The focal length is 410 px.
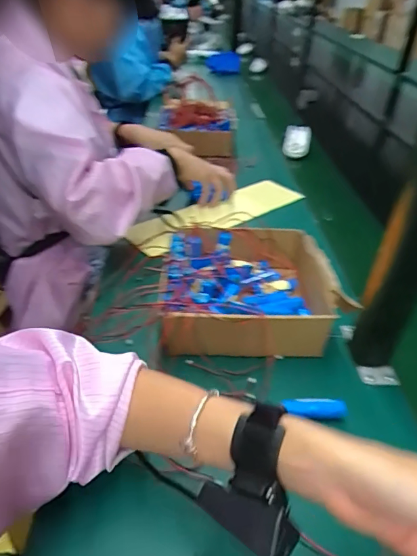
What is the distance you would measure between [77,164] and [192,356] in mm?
313

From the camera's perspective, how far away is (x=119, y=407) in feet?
1.087

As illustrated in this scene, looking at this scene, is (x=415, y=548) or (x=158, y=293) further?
(x=158, y=293)

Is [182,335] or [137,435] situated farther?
[182,335]

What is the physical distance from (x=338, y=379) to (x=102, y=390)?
0.305 metres

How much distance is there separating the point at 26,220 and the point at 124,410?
1.828 feet

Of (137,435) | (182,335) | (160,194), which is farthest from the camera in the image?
(160,194)

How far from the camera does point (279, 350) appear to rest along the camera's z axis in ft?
1.695

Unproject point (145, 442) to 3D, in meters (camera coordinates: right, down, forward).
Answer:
(-0.051, 0.135, 0.340)

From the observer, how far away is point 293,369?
1.704 feet

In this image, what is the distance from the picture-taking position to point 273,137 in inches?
47.35

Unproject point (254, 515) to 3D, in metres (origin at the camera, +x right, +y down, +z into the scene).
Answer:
(0.031, 0.162, 0.282)

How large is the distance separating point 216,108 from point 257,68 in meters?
1.145

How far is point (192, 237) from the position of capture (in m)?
0.625

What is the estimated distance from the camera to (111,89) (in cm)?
155.7

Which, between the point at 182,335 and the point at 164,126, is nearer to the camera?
the point at 182,335

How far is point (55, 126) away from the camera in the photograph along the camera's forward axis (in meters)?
0.685

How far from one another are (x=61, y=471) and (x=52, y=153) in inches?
17.33

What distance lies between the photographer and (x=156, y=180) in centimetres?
64.8

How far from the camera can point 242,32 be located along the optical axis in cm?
251.9

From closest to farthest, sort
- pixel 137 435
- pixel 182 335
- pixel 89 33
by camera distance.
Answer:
pixel 137 435
pixel 182 335
pixel 89 33

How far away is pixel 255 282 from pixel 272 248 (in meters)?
0.058

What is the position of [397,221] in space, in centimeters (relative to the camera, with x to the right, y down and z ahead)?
(19.9, -5.9, 43.5)
